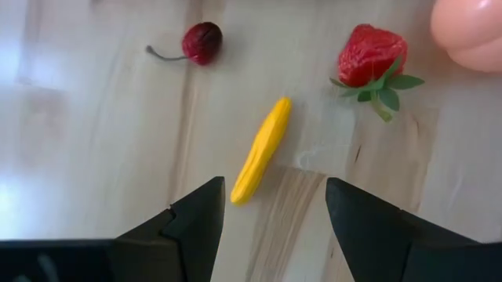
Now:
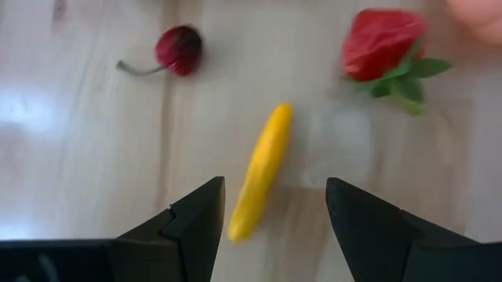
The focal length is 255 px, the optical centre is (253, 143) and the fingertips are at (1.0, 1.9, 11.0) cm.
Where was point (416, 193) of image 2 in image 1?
[383, 181]
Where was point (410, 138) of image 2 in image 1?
[384, 137]
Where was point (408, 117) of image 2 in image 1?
[383, 121]
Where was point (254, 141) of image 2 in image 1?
[258, 126]
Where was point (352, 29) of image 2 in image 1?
[348, 42]
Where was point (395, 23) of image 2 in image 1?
[382, 43]
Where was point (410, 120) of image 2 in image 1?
[385, 123]
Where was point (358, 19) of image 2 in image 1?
[354, 33]
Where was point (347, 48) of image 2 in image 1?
[342, 57]
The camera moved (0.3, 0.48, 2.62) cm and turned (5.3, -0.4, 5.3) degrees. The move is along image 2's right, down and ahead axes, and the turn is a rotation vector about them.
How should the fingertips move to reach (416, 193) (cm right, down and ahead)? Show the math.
Same point in image 1: (383, 181)
Lens distortion: small
Corrected for the turn = (383, 181) rotated by (-5.3, 0.4, -5.3) degrees = (391, 193)
Shift in x = 391 − 416 = -25 px
Pixels from centre = 391 − 253 = 138 px
Depth = (focal length × move right − pixels from centre × move ahead) / shift = (255 × 0.3 − 138 × 2.62) / (-25) = (76.5 − 361.56) / (-25) = -285.06 / (-25) = 11.4 cm
Right of the camera = (x − centre x) × depth / focal length = (416 − 253) × 11.4 / 255 = 7.3 cm
Down from the camera = (y − centre y) × depth / focal length = (193 − 143) × 11.4 / 255 = 2.2 cm
From the fingertips = (right, down, depth) − fingertips = (7.3, 2.2, 11.4) − (1.0, 1.9, 11.0) = (6.3, 0.3, 0.4) cm
Would closing now pinch that exact spot? no
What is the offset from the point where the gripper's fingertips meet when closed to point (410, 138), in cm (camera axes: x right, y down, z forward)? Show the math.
Same point in image 1: (384, 137)
Lens distortion: small
Corrected for the turn = (384, 137) rotated by (-5.3, 0.4, -5.3) degrees = (386, 148)
Shift in x = 386 − 410 = -24 px
Pixels from centre = 386 − 253 = 133 px
Depth = (focal length × move right − pixels from centre × move ahead) / shift = (255 × 0.3 − 133 × 2.62) / (-24) = (76.5 − 348.46) / (-24) = -271.96 / (-24) = 11.3 cm
Right of the camera = (x − centre x) × depth / focal length = (410 − 253) × 11.3 / 255 = 7.0 cm
Down from the camera = (y − centre y) × depth / focal length = (138 − 143) × 11.3 / 255 = -0.2 cm
From the fingertips = (right, down, depth) − fingertips = (7.0, -0.2, 11.3) − (1.0, 1.9, 11.0) = (6.0, -2.1, 0.3) cm
Would closing now pinch that exact spot? no
